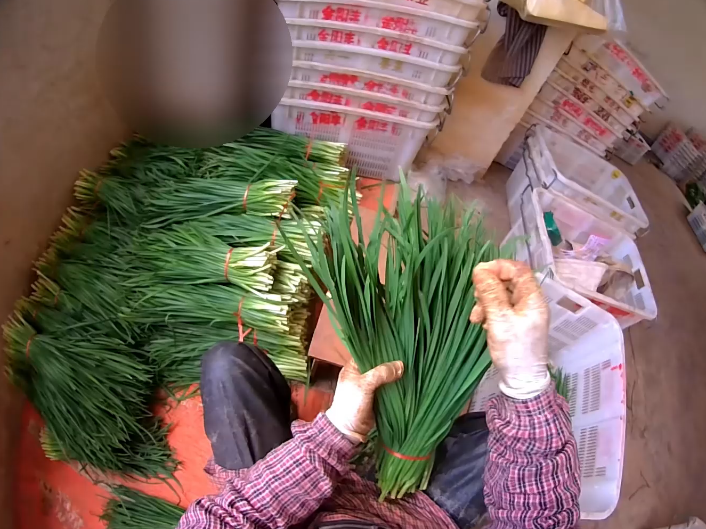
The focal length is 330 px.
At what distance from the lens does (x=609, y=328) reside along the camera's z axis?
84.3 cm

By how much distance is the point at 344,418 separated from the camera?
37.0 cm

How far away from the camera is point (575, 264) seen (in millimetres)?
1021

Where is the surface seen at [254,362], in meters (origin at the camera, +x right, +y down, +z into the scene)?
(-0.166, 0.157, 0.504)

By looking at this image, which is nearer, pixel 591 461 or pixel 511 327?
pixel 511 327

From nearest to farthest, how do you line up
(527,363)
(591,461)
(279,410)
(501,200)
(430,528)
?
(527,363) → (430,528) → (279,410) → (591,461) → (501,200)

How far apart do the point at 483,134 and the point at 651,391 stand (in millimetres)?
1809

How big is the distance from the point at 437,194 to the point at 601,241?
781mm

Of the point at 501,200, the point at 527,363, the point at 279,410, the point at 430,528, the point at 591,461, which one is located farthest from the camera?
the point at 501,200

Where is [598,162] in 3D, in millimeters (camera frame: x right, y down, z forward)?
(1351, -614, 1391)

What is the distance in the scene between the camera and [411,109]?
1.081 m

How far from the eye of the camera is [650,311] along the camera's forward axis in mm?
910

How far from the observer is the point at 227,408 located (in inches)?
17.60

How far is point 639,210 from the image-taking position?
1181mm

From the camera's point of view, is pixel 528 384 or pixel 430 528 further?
pixel 430 528

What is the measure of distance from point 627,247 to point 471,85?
1.065 meters

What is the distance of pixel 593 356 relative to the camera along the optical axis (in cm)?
89.9

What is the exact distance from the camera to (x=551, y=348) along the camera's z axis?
1.073 metres

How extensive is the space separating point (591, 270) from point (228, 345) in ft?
3.858

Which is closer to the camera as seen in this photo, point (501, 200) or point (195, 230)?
point (195, 230)

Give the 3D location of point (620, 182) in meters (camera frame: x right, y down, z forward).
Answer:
(1.508, -0.513, 1.367)

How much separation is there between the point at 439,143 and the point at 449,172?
15.7 centimetres

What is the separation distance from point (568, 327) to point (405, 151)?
920 mm
